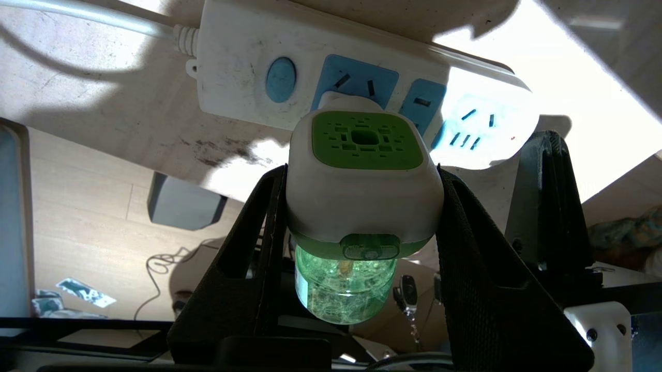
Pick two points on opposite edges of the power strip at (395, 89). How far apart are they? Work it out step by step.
Real size ≈ 18.8 cm
Endpoints: (197, 45), (537, 121)
Size in the image = √((537 − 197)² + (121 − 45)²) = 348 px
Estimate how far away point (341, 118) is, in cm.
12.0
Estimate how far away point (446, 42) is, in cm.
17.9
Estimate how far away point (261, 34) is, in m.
0.150
